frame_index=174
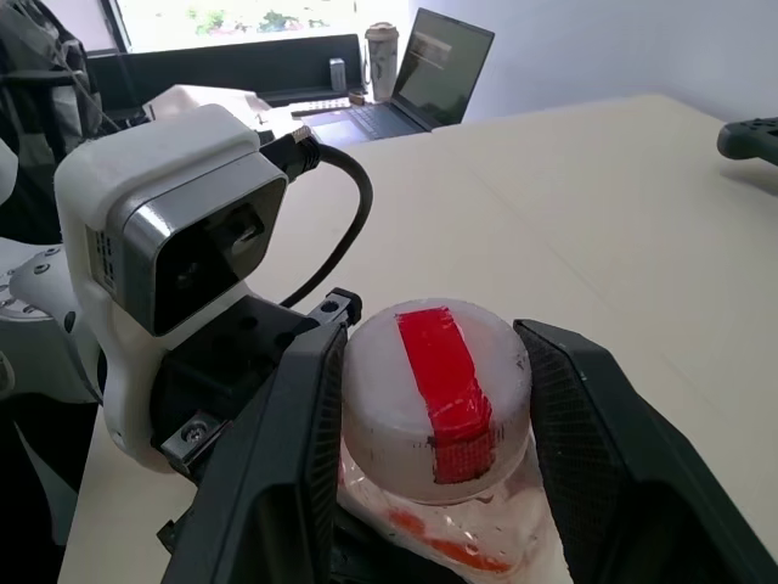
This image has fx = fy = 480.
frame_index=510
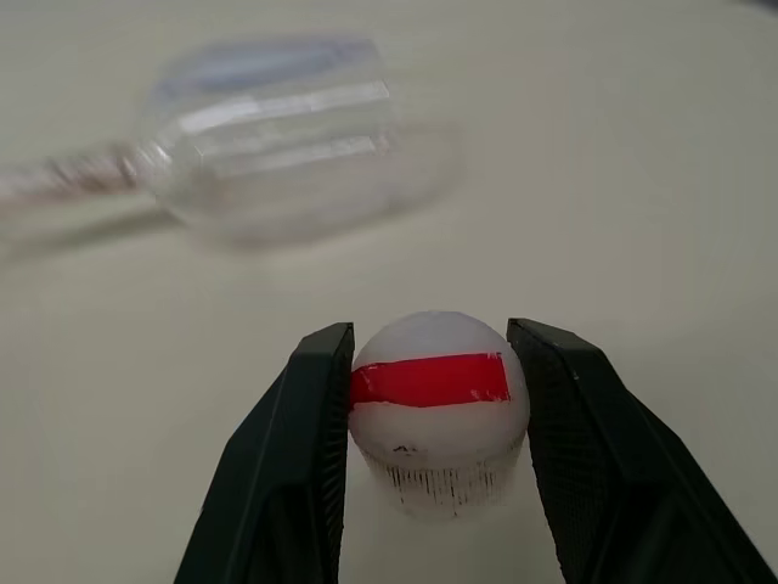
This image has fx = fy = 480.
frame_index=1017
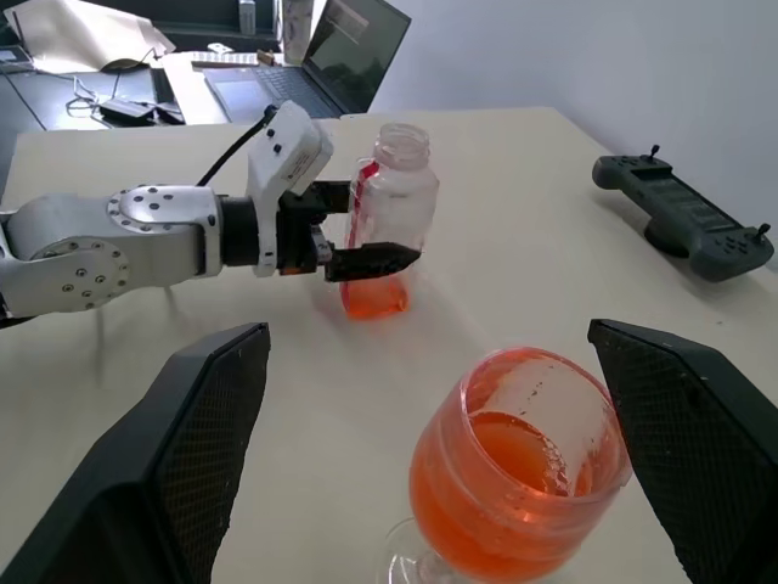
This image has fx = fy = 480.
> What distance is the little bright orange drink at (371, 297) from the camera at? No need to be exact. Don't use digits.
Sixteen inches
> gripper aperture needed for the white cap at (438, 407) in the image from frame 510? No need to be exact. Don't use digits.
One inch
